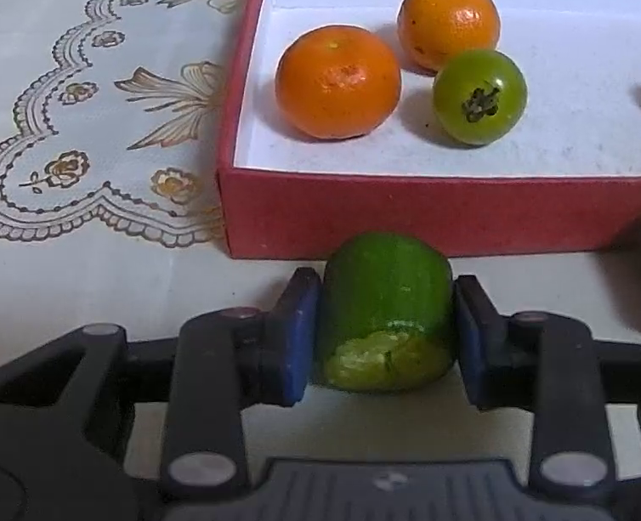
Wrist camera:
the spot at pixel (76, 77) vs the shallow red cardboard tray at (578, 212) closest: The shallow red cardboard tray at (578, 212).
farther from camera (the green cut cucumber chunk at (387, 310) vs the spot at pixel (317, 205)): The spot at pixel (317, 205).
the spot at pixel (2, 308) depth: 172 mm.
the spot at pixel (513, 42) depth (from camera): 284 mm.
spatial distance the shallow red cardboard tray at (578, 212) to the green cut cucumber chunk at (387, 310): 75 mm.
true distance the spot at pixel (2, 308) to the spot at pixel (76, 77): 135 mm.
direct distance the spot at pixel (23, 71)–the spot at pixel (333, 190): 190 mm.
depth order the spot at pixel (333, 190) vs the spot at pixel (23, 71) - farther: The spot at pixel (23, 71).
